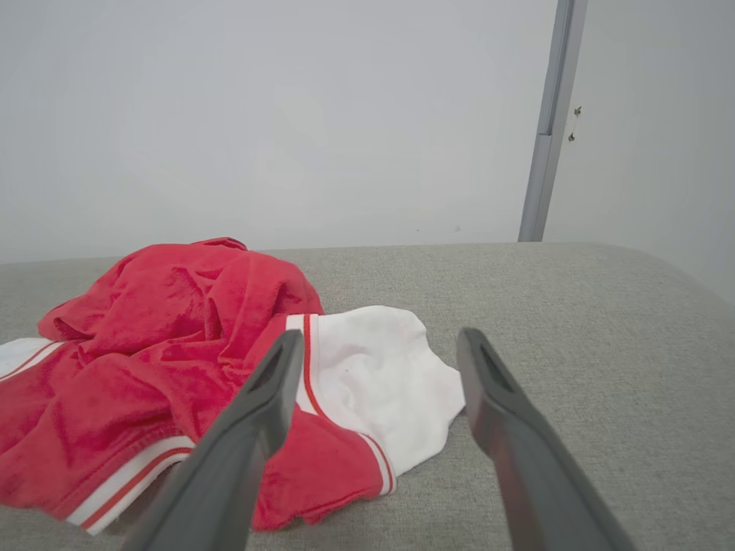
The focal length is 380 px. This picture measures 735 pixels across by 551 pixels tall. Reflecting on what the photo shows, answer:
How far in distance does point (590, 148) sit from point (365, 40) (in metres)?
0.390

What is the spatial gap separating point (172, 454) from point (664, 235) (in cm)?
82.1

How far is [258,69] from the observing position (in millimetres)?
497

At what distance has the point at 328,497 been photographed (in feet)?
0.530

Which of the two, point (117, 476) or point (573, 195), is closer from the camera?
point (117, 476)

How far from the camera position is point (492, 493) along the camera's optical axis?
182mm

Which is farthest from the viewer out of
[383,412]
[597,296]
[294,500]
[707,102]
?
[707,102]

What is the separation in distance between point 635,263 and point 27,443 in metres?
0.500

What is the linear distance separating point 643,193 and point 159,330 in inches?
29.22

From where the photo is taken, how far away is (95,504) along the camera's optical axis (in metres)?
0.153

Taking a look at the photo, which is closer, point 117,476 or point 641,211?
point 117,476

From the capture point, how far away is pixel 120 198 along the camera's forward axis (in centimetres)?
57.6

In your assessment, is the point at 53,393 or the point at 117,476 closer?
the point at 117,476

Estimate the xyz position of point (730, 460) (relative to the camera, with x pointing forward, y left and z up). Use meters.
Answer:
(0.193, -0.194, -0.099)

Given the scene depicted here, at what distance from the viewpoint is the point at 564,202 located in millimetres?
637

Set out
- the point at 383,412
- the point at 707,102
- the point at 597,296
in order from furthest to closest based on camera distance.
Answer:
1. the point at 707,102
2. the point at 597,296
3. the point at 383,412

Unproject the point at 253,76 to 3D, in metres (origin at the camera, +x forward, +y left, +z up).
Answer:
(0.502, 0.153, 0.265)

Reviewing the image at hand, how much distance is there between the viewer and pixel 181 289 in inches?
9.95

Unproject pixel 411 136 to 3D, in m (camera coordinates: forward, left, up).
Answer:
(0.547, -0.063, 0.201)

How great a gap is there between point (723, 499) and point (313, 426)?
0.670 feet

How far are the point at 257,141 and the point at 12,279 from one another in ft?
1.097

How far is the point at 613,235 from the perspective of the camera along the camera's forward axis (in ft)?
2.198

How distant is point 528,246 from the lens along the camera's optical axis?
43.2 centimetres
